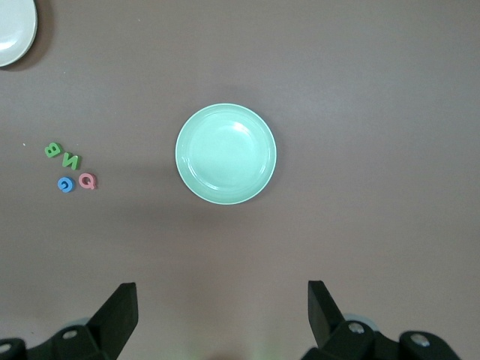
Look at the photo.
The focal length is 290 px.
What is the forward (approach-axis) distance from the jaw tips to the green plate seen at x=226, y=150? Roughly is fine.
44 cm.
What is the up/down distance the TCP must travel in the tool frame to align with the green plate? Roughly is fine.
7 cm up.
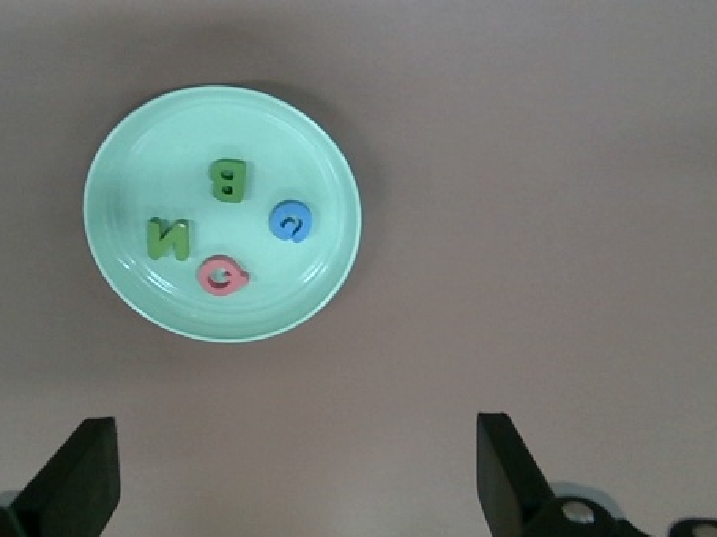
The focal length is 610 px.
What is the forward (approach-axis) distance from the jaw tips to the green plate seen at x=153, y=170? Roughly is fine.
29 cm.
What is the up/down distance the TCP must travel in the tool frame to align with the green plate? Roughly is fine.
5 cm up.
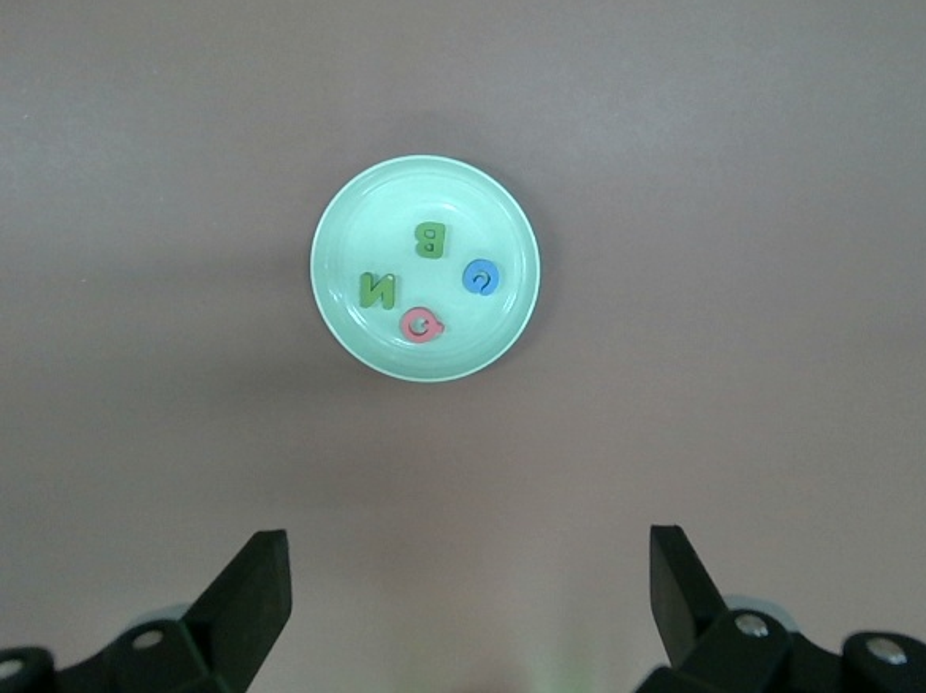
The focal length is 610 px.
What is the forward (approach-axis) distance from the jaw tips to the green plate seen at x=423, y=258? Roughly is fine.
40 cm.
What is the up/down distance the TCP must travel in the tool frame to align with the green plate? Roughly is fine.
7 cm up.
